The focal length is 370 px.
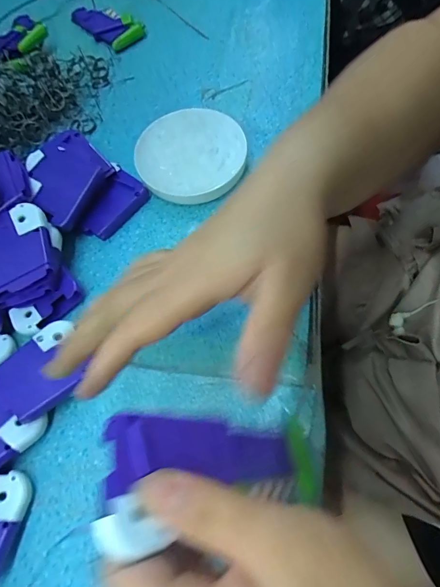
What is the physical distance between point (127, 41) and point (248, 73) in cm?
13.4

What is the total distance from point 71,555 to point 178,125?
0.320 m

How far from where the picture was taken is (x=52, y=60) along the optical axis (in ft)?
1.213

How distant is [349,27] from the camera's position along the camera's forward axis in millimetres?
574

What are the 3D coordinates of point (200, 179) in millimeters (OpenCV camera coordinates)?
(-14, -92, 309)

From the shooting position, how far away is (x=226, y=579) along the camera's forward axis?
12.5 cm

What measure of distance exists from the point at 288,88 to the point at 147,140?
0.148m

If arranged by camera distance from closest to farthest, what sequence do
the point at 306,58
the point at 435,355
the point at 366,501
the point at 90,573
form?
the point at 90,573 < the point at 435,355 < the point at 366,501 < the point at 306,58

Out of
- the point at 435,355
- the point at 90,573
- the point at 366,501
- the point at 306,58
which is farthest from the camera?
the point at 306,58

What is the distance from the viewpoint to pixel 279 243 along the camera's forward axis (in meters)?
0.166

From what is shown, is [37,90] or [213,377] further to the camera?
[37,90]

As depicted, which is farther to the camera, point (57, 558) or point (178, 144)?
point (178, 144)

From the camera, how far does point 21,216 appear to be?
0.278 metres

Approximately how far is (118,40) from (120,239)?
0.761ft

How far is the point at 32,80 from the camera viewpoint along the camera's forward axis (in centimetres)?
35.3

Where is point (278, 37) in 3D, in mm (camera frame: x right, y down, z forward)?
(61, -261, 386)

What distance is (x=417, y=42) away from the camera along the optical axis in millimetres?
249

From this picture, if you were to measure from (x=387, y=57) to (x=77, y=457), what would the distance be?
33.6cm

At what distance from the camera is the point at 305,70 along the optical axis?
1.198 feet

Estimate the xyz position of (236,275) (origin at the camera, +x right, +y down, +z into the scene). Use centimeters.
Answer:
(0.8, -0.8, 16.7)

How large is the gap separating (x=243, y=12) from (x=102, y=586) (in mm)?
511

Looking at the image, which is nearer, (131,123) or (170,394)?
(170,394)

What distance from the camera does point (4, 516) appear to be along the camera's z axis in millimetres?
222
